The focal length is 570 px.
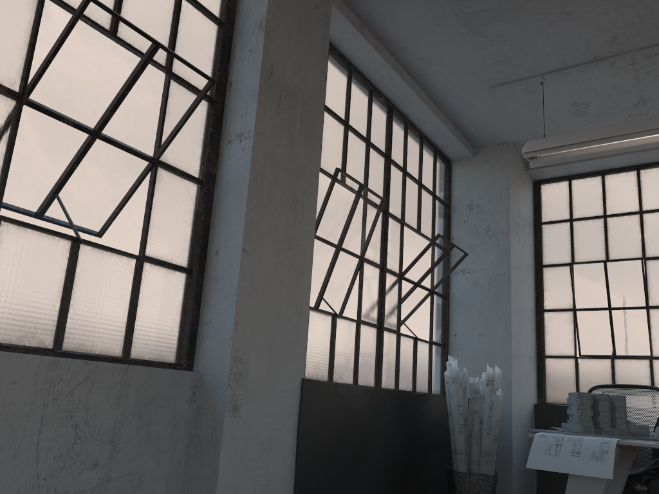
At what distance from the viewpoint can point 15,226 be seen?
204cm

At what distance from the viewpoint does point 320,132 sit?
328 centimetres

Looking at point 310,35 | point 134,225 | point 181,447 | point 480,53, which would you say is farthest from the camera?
point 134,225

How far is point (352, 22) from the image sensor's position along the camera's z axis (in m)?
3.70

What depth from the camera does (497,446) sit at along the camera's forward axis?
4743 mm

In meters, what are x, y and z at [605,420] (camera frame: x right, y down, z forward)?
(1.68, 0.96, 3.47)

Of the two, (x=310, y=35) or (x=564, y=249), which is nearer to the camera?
(x=310, y=35)

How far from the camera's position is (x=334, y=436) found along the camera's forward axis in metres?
3.12

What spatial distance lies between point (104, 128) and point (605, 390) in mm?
4180

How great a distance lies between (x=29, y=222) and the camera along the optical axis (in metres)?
13.1

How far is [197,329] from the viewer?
2.68 m

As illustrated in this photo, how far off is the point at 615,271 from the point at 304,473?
3.75 m

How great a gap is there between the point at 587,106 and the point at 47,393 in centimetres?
441

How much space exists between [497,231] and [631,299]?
4.49ft

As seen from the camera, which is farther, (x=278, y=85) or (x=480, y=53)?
(x=480, y=53)

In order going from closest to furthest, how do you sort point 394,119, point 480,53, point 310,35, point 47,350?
point 47,350
point 310,35
point 480,53
point 394,119

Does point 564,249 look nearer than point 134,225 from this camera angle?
Yes

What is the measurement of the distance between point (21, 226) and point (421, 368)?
3438 millimetres

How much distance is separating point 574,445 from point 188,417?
1989mm

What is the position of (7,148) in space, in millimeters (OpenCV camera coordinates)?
(-1151, -410, 2039)

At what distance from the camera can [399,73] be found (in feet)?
13.9

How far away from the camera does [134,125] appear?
241 centimetres

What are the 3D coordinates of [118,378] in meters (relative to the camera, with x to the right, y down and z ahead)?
(-0.83, 0.46, 2.25)
